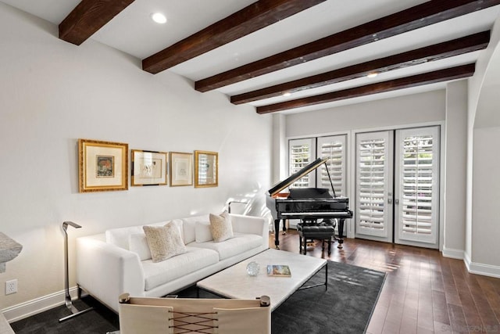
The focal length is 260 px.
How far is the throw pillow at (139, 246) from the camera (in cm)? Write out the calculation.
Edge pixels: (136, 233), (142, 260)
Actual size ≈ 32.4 cm
Size in pixels = √((142 − 136)² + (260 − 233)²) = 28 px
Distance = focal length × actual size / size in pixels = 260 × 32.4 / 28 = 300.9 cm
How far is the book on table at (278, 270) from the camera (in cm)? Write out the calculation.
Edge pixels: (266, 270), (290, 271)
Actual size ≈ 24.6 cm
Size in pixels = √((290 − 266)² + (271 − 270)²) = 24 px
Distance = focal length × actual size / size in pixels = 260 × 24.6 / 24 = 266.5 cm
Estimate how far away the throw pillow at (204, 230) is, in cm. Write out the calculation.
Edge pixels: (203, 221), (203, 242)
Actual size ≈ 30.9 cm
Size in pixels = 242 − 221 = 21 px
Distance = focal length × actual size / size in pixels = 260 × 30.9 / 21 = 382.6 cm
